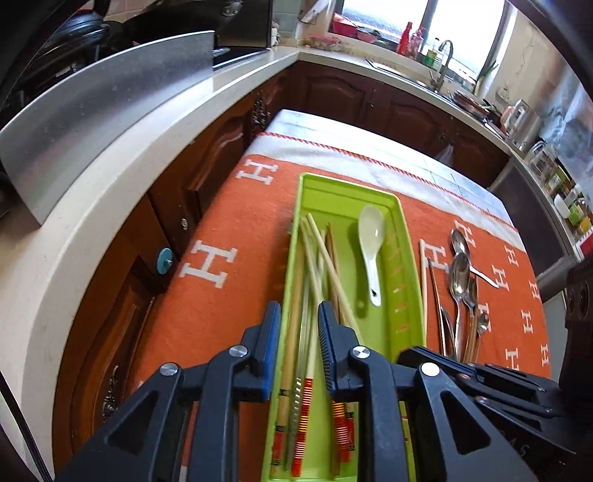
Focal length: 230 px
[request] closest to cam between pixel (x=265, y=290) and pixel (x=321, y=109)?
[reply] pixel (x=265, y=290)
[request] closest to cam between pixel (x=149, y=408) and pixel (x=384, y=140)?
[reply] pixel (x=149, y=408)
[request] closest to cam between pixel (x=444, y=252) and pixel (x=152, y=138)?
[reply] pixel (x=152, y=138)
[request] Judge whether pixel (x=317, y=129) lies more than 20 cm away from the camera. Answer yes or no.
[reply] yes
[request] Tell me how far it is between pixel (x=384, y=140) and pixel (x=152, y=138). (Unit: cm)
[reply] 45.3 cm
